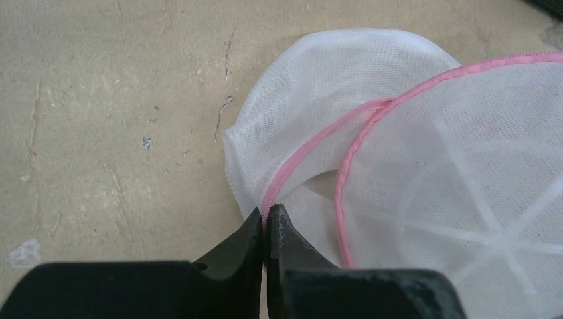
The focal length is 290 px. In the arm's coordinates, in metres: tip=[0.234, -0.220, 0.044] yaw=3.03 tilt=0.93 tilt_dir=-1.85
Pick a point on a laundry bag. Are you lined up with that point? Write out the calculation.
Laundry bag: pixel (400, 143)
Going straight down, the gripper lands at: (261, 206)
Gap right in the image ≈ 0.070 m
Gap up in the image ≈ 0.037 m
Image right, in the arm's axes = (cos(yaw), sin(yaw)) = (cos(3.03), sin(3.03)) = (-0.994, 0.111)
Image up, in the arm's axes = (-sin(yaw), cos(yaw)) = (-0.111, -0.994)
Move = gap right · image right + gap up · image up = 0.070 · (-0.994, 0.111) + 0.037 · (-0.111, -0.994) = (-0.074, -0.029) m
Goal = tip + move = (0.234, -0.220) + (-0.074, -0.029) = (0.160, -0.249) m
Distance to move = √((-0.074)² + (-0.029)²) = 0.079 m
Lined up (within 0.02 m)? 0.079 ≥ 0.02, so no
